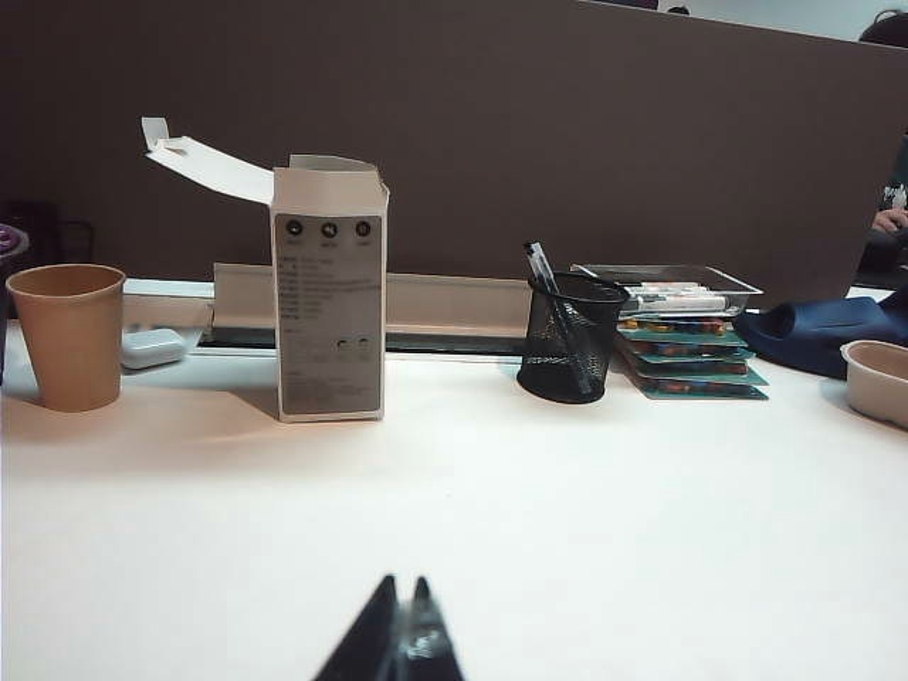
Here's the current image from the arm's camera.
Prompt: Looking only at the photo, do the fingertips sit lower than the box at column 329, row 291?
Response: Yes

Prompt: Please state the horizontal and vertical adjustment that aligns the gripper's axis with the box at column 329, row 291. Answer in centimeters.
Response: Left by 9.2 centimeters; down by 11.2 centimeters

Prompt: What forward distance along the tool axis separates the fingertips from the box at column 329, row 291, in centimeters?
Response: 35.5 centimeters

